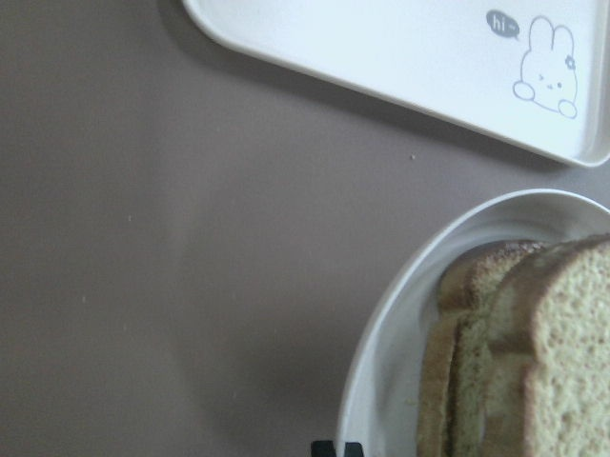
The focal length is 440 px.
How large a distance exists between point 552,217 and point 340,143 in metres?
0.109

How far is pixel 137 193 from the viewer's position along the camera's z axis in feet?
0.666

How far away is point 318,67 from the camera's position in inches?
9.27

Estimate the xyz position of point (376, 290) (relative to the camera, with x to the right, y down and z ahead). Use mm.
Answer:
(40, 33, 246)

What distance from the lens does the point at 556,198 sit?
7.53 inches

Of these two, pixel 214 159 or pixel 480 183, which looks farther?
pixel 480 183

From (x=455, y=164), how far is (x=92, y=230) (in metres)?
0.201

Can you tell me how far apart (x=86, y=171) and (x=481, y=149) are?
8.72 inches

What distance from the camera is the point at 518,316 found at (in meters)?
0.140

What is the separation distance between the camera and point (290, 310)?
22.8cm

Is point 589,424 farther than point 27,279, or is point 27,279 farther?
point 27,279

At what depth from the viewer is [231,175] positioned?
8.60 inches

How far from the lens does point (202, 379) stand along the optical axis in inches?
8.32

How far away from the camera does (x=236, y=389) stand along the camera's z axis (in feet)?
0.712

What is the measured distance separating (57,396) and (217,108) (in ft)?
0.487

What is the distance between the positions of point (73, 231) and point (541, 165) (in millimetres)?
278

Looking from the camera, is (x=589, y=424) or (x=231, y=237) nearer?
(x=589, y=424)

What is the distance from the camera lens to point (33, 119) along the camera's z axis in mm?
189

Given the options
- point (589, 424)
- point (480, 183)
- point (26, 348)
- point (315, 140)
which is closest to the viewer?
point (589, 424)

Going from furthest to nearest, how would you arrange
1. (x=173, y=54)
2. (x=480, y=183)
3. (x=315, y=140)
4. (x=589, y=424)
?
(x=480, y=183)
(x=315, y=140)
(x=173, y=54)
(x=589, y=424)

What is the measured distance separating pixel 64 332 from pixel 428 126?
217 mm

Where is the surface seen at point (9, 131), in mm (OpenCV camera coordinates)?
(-125, -42, 185)

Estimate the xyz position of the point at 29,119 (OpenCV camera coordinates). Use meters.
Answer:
(-0.118, -0.048, 0.188)
